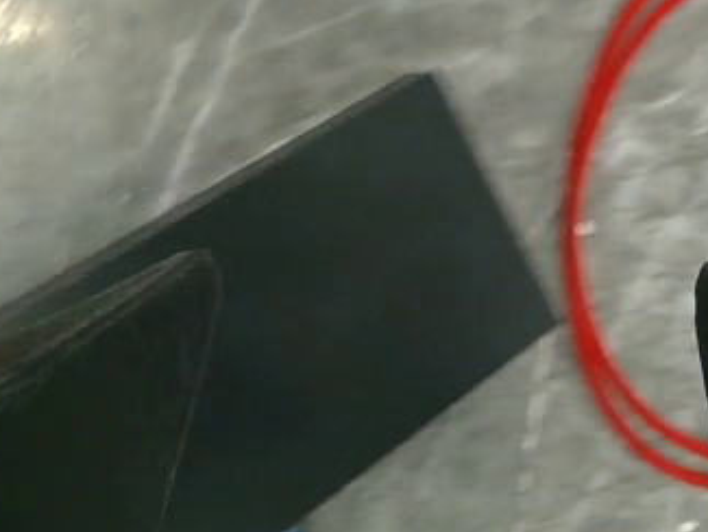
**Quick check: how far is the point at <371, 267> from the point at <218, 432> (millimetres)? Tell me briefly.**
Close to 65 millimetres.

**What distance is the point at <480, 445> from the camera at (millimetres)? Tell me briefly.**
Depth: 321 millimetres.

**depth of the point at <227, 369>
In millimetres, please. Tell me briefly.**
About 261 millimetres from the camera.

